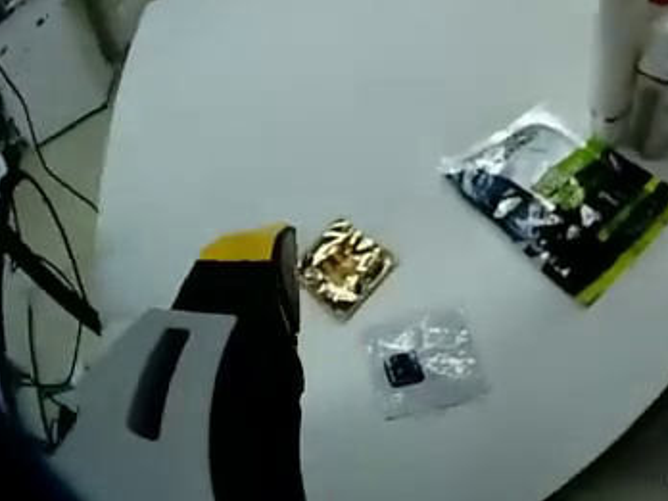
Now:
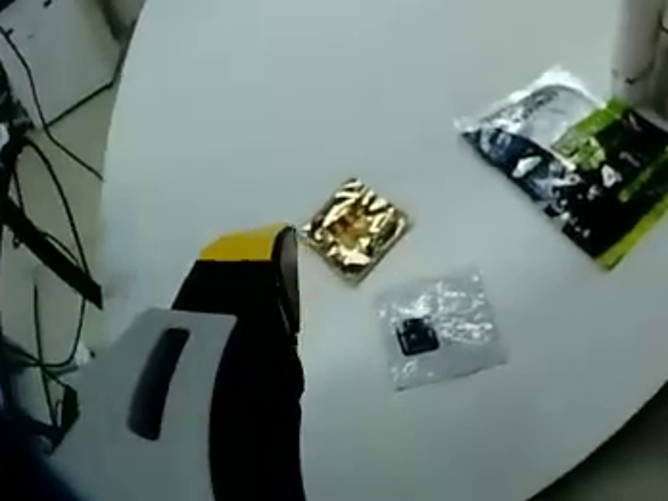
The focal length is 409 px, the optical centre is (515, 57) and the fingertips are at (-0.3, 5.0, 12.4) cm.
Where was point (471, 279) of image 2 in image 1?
[456, 313]
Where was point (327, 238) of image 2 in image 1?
[316, 276]
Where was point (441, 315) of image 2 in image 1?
[426, 350]
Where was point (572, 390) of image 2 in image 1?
[554, 420]
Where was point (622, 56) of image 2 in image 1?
[601, 95]
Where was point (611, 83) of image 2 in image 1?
[590, 122]
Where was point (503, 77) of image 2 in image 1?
[485, 116]
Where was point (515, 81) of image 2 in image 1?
[497, 121]
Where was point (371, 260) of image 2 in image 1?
[359, 297]
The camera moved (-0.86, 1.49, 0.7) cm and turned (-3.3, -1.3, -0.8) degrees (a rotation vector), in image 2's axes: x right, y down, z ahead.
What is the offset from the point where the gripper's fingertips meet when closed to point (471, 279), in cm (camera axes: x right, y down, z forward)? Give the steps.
Match in image 1: (456, 313)
Lens distortion: too large to triangulate
Estimated depth ≈ 21.5 cm
Right of the camera ≈ -2.6 cm
Down from the camera ≈ 13.1 cm
Offset = (right, down, depth) - fingertips = (-2.6, 13.1, 21.5) - (-0.3, 5.0, 12.4) = (-2.3, 8.1, 9.1) cm
Between the fingers? no
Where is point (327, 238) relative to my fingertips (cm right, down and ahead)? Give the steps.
Match in image 1: (316, 276)
Lens distortion: too large to triangulate
Estimated depth ≈ 23.3 cm
Right of the camera ≈ -12.6 cm
Down from the camera ≈ 12.2 cm
Offset = (right, down, depth) - fingertips = (-12.6, 12.2, 23.3) - (-0.3, 5.0, 12.4) = (-12.3, 7.2, 10.9) cm
Between the fingers? no
